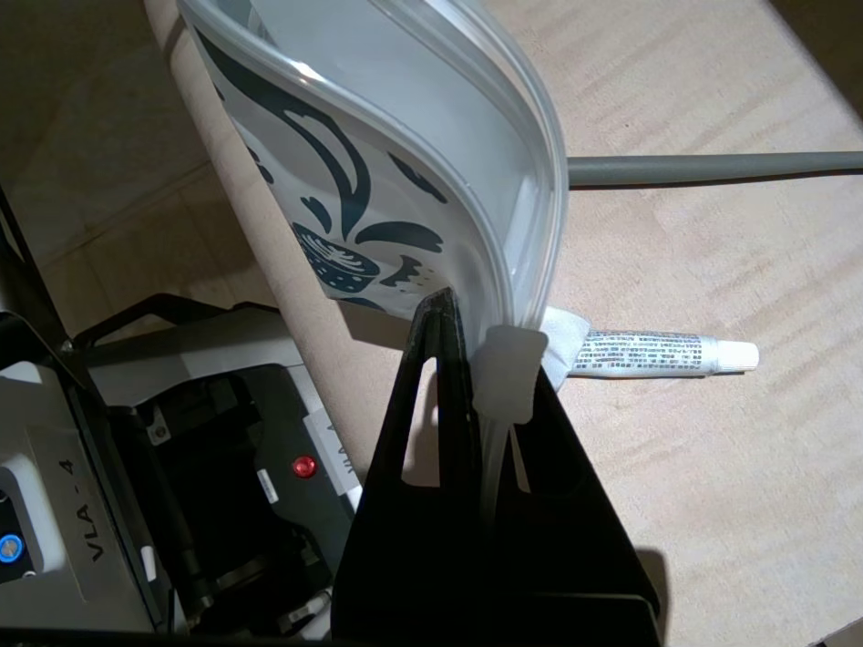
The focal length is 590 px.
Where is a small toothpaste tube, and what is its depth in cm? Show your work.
Location: (622, 354)
Edges: (578, 353), (759, 358)
Span in pixels = sqrt((759 - 578)^2 + (358 - 353)^2) = 181 px
True span: about 5.6 cm
Distance = focal length * true span / span in pixels = 590 * 5.6 / 181 = 18.3 cm
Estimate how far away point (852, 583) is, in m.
0.171
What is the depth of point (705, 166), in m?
0.199
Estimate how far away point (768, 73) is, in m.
0.209
